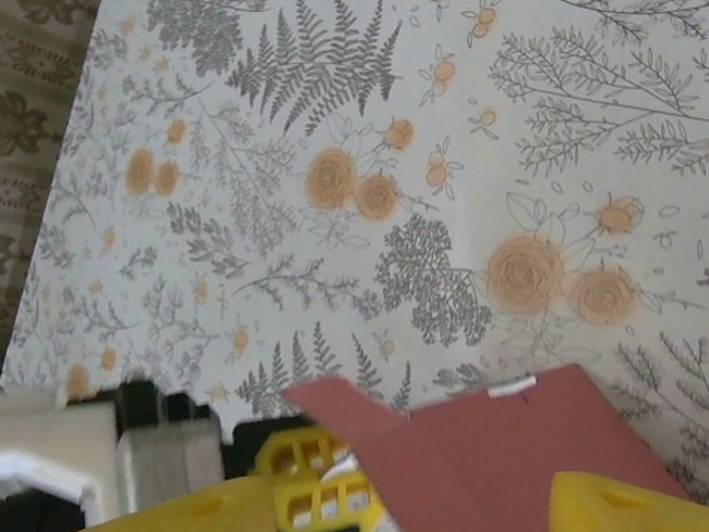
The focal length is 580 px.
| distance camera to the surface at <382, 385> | 33.9 centimeters |
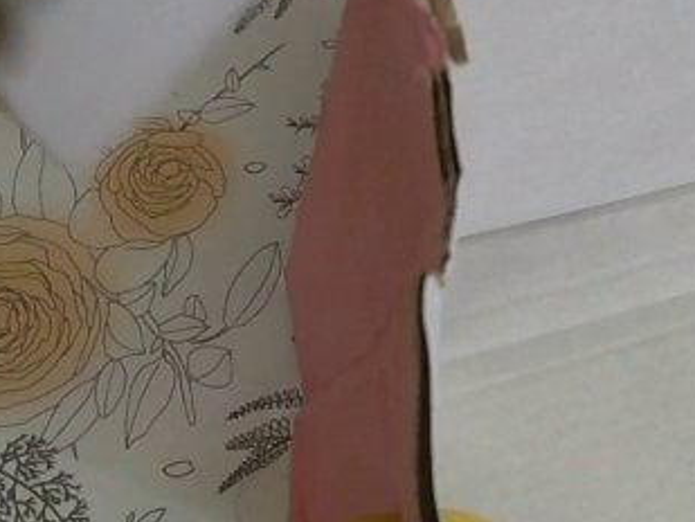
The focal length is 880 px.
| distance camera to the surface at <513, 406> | 17.8 centimeters |
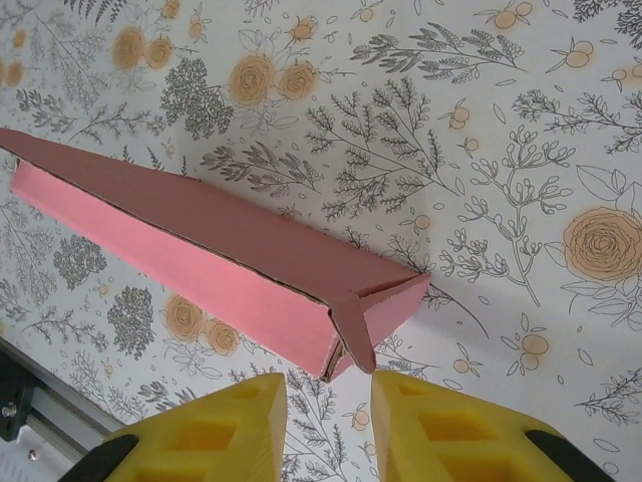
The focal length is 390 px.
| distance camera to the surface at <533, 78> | 22.4 centimeters |
